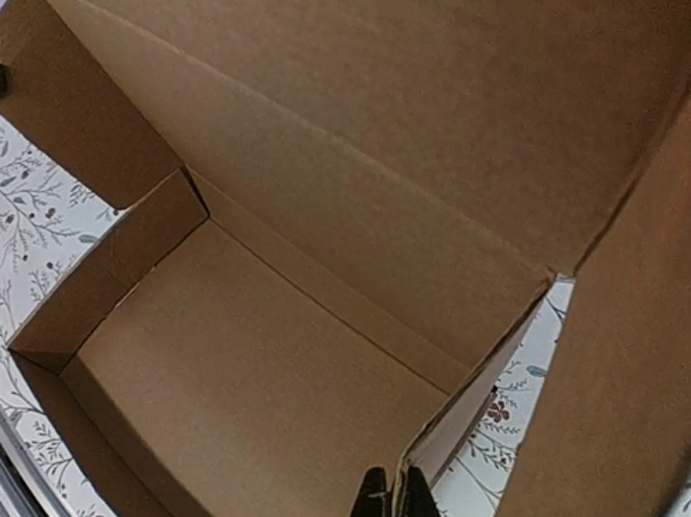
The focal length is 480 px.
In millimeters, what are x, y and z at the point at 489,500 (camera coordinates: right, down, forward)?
(84, 147, 257)

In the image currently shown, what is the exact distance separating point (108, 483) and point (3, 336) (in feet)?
0.62

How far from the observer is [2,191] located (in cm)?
42.7

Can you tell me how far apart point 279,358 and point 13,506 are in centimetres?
24.7

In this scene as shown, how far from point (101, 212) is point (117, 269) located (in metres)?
0.10

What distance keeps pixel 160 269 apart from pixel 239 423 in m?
0.13

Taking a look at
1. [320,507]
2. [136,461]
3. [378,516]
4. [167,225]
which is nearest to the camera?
[378,516]

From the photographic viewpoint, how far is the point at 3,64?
0.18 metres

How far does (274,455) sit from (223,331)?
9.0 centimetres

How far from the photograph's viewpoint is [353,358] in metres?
0.30

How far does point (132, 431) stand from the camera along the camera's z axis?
29.6cm

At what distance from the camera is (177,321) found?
0.33 meters

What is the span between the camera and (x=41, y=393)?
0.28m

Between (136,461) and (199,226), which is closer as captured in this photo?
(136,461)

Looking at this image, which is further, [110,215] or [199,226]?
[110,215]

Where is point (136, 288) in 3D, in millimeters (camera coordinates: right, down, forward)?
(-158, 24, 341)

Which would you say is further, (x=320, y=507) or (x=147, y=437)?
(x=147, y=437)

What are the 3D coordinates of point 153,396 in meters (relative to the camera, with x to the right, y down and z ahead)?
(-0.132, 0.094, 0.305)

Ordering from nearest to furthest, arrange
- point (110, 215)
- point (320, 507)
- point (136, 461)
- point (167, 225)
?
point (320, 507), point (136, 461), point (167, 225), point (110, 215)

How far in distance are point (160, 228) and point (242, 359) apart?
11.3cm

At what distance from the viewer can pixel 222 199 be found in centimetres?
31.5

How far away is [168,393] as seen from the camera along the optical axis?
1.001 ft

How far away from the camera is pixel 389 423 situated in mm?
283
